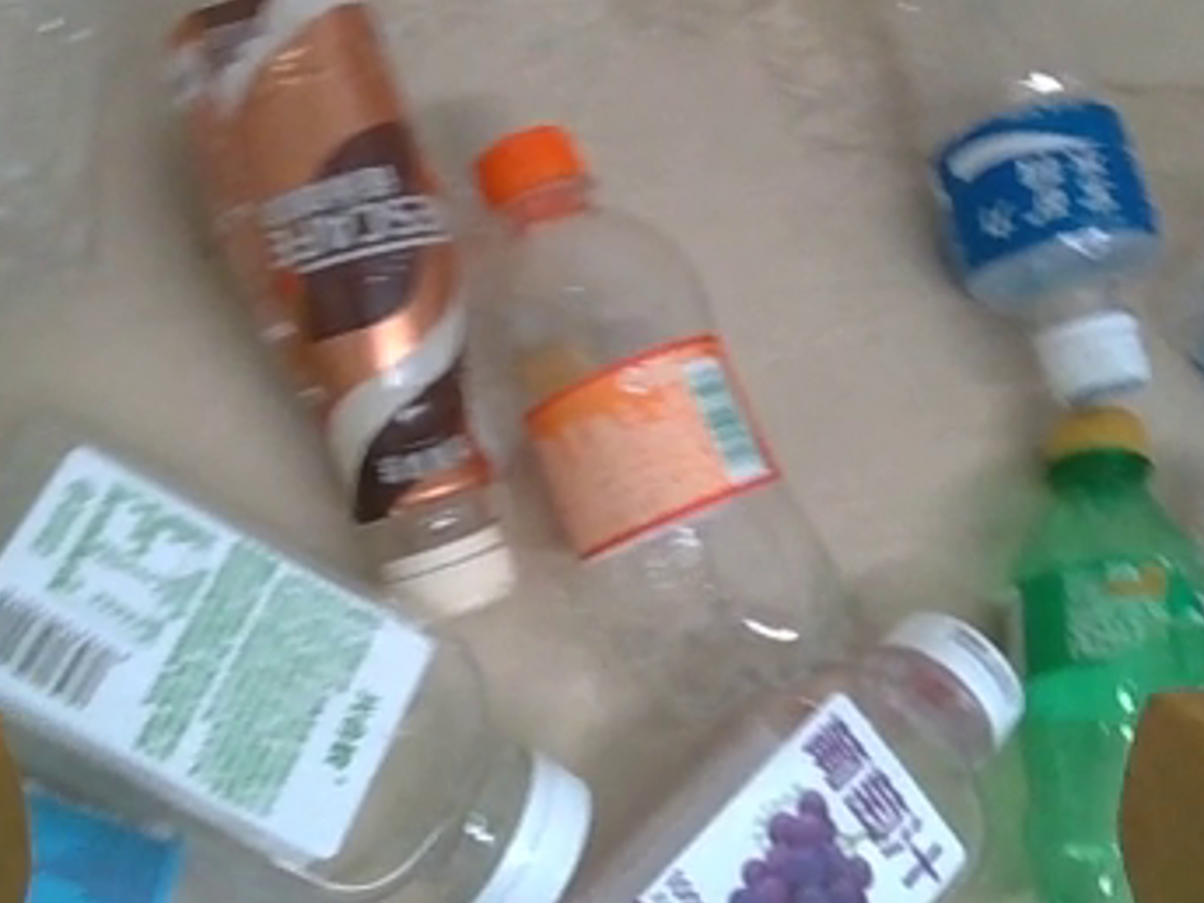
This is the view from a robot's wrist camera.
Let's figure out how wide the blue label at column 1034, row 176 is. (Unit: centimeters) 5.9 centimeters
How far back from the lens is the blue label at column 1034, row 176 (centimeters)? 42.5 centimeters
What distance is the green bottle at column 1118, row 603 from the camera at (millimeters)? 376 millimeters
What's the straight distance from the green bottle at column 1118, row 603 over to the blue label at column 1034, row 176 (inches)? 5.2 inches
